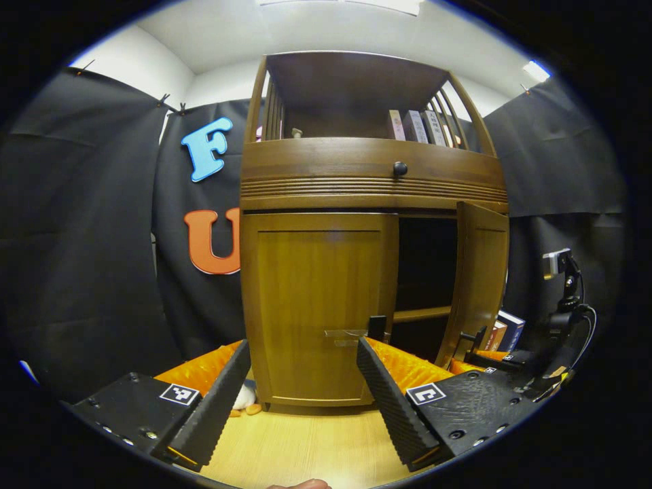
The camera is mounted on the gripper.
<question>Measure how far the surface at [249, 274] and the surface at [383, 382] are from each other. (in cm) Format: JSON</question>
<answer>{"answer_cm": 31.2}</answer>
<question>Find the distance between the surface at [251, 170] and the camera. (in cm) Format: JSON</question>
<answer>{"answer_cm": 34.5}</answer>
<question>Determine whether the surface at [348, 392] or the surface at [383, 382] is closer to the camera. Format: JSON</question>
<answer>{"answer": "surface at [383, 382]"}</answer>
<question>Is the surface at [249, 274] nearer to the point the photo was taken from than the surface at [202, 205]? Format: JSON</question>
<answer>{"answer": true}</answer>
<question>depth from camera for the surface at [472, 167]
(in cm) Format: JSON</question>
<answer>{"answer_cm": 35.5}</answer>
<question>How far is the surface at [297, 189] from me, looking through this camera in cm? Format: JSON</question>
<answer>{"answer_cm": 34.9}</answer>
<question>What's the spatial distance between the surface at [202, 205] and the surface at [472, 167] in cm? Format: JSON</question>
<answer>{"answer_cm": 92.3}</answer>
